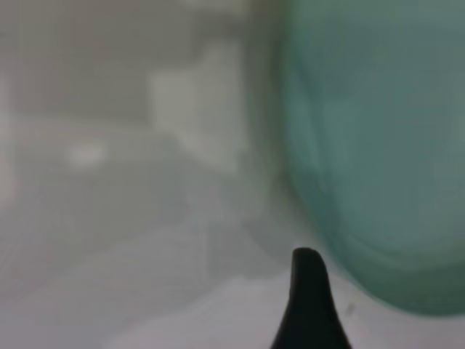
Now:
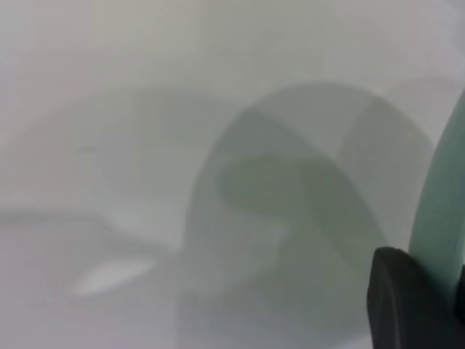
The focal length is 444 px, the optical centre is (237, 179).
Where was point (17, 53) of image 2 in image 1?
out of view
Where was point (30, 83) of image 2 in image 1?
out of view
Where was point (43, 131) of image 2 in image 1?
out of view
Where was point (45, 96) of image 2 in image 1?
out of view
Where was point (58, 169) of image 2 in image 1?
out of view
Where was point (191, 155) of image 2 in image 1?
out of view
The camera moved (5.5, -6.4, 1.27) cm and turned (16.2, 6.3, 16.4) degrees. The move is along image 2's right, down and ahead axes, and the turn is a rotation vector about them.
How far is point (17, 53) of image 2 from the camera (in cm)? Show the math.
Same point in image 1: out of view, so can't triangulate
Estimated depth ≈ 18.5 cm
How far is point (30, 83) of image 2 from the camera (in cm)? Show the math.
Same point in image 1: out of view, so can't triangulate
Estimated depth ≈ 18.6 cm
